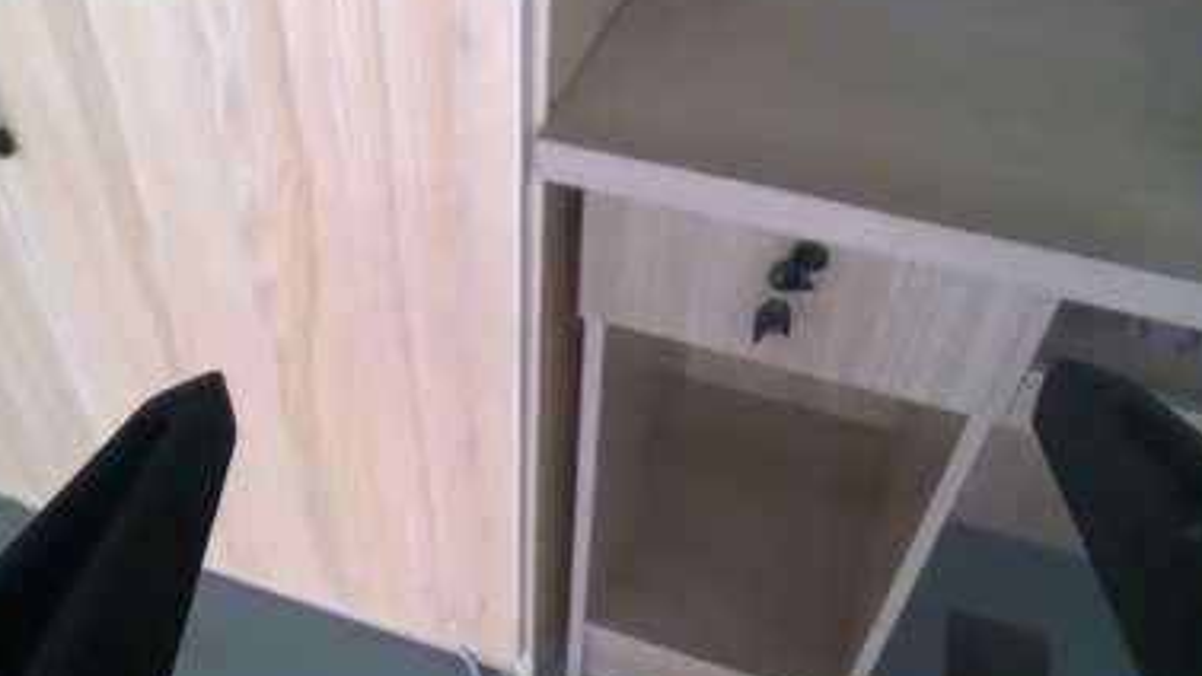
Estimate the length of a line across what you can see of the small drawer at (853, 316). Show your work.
Actual span ≈ 26.3 cm
Edges: (585, 251), (1028, 359)
Span in the image = sqrt((1028 - 585)^2 + (359 - 251)^2) = 456 px
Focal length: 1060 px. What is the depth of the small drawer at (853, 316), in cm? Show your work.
Depth = focal length * actual span / span in the image = 1060 * 26.3 / 456 = 61.1 cm
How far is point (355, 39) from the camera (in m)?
0.58
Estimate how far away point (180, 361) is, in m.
0.82
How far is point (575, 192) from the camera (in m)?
0.66
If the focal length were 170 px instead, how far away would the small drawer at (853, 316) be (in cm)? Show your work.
Depth = focal length * actual span / span in the image = 170 * 26.3 / 456 = 9.8 cm
